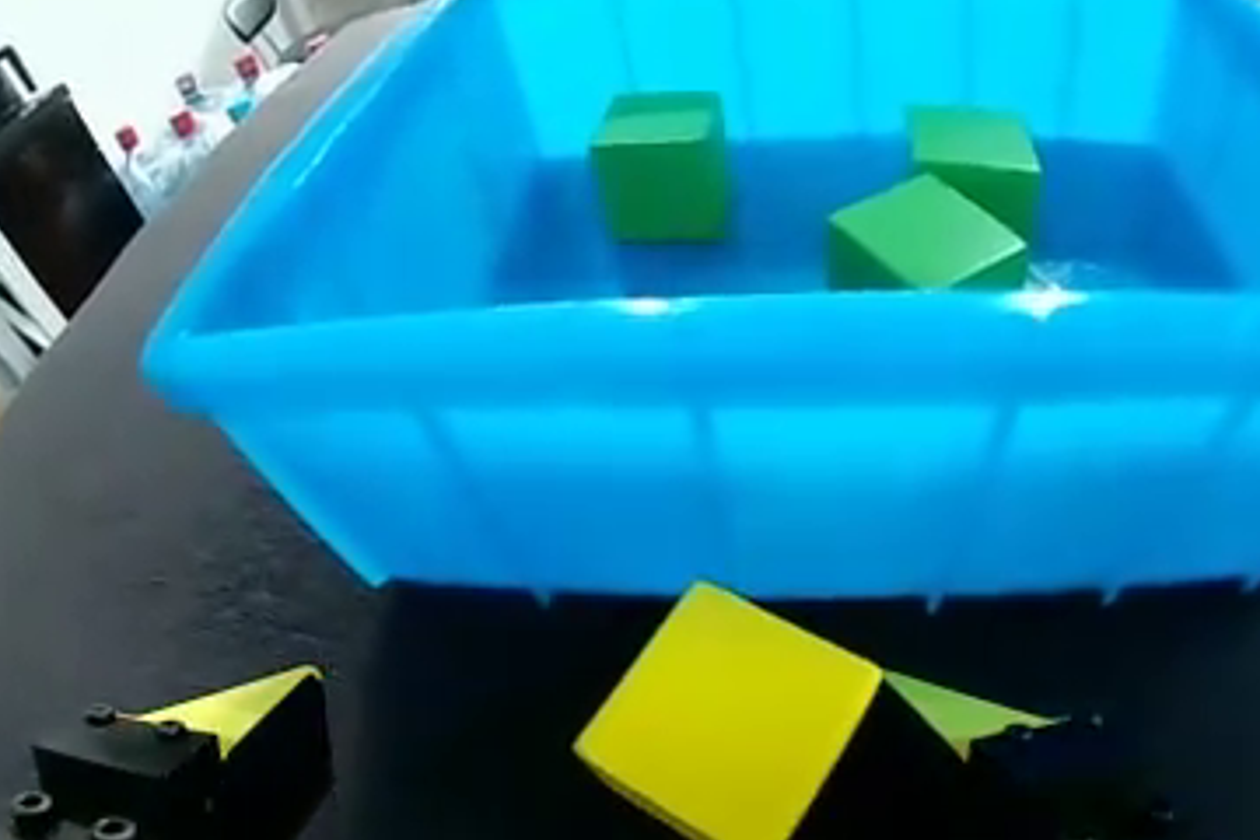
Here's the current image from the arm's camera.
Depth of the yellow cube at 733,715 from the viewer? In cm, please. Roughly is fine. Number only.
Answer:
9
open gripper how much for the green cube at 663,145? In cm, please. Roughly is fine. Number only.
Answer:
3
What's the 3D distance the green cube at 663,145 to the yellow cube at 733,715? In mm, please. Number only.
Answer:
132
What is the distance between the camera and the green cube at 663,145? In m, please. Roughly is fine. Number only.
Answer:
0.17
